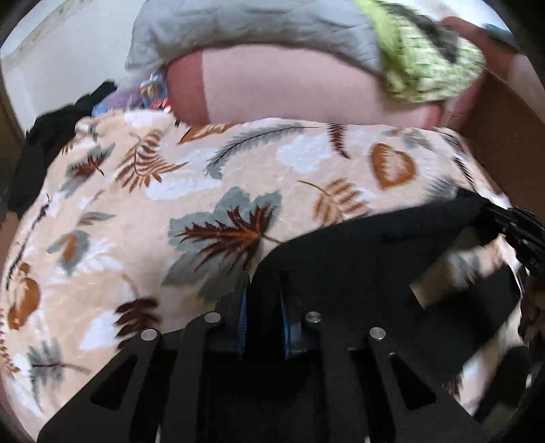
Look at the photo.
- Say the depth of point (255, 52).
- 34 centimetres
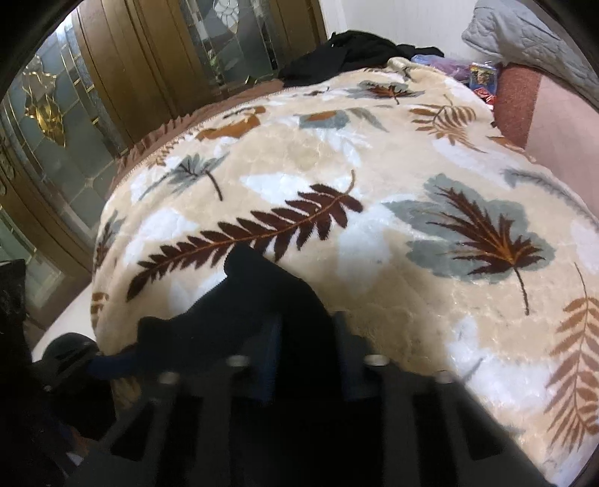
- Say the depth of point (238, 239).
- 19 centimetres
